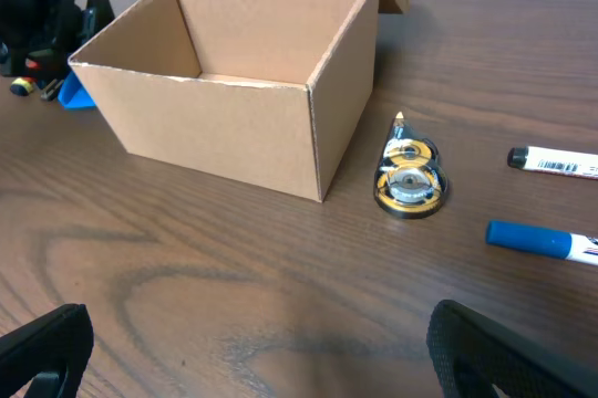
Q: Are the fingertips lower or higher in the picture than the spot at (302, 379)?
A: Higher.
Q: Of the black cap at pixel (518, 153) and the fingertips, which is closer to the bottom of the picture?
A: The fingertips.
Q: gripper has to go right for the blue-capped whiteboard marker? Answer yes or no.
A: Yes.
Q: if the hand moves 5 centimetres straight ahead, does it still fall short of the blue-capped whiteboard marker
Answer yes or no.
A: Yes.
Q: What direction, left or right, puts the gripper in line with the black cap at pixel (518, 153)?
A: Right.
